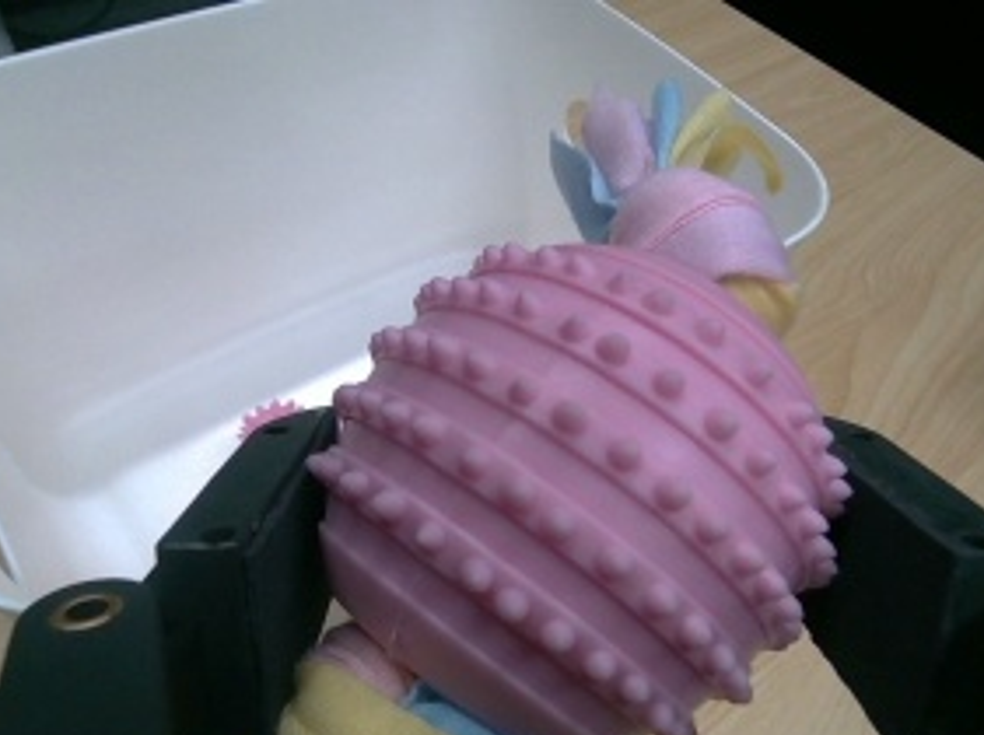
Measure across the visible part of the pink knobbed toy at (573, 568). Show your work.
Actual size ≈ 4.7 cm
Edge pixels: (370, 380), (711, 696)
Apparent size = √((711 − 370)² + (696 − 380)²) = 465 px
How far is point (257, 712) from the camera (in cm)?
7.1
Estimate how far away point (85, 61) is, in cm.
23.6
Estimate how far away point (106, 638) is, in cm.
6.1
